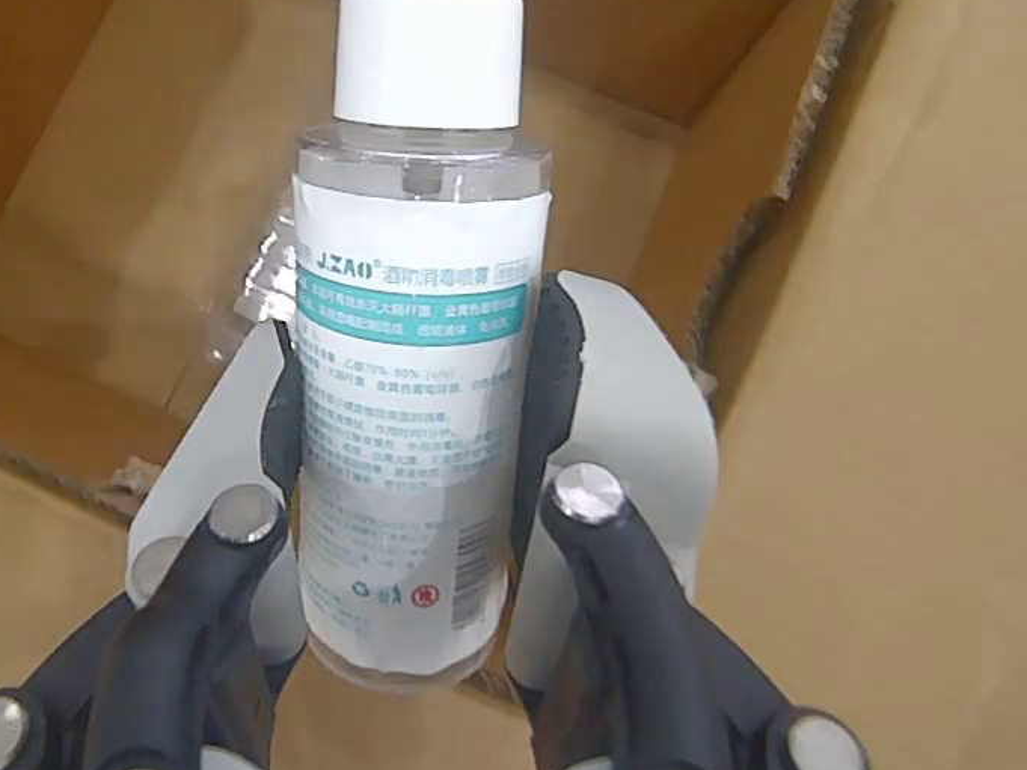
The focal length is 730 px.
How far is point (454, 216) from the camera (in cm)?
10.3
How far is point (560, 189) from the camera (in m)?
0.350
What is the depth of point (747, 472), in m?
0.162
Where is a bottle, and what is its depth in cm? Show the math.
Position in the image: (421, 198)
Opposite edges: (296, 211), (548, 211)
Span in pixels = 548 - 296 = 252 px
True span ≈ 3.8 cm
Distance = focal length * true span / span in pixels = 730 * 3.8 / 252 = 11.0 cm
